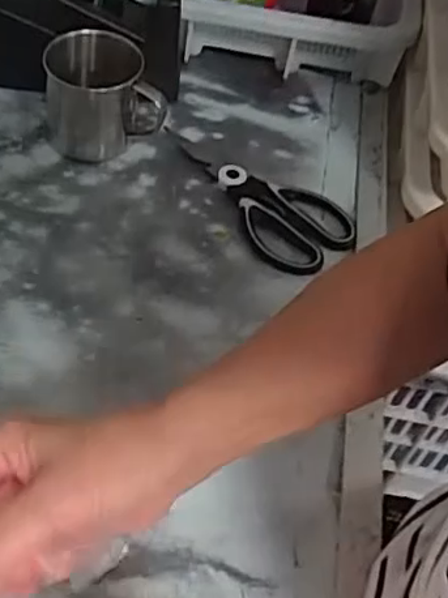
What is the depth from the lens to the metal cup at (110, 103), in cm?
62.9
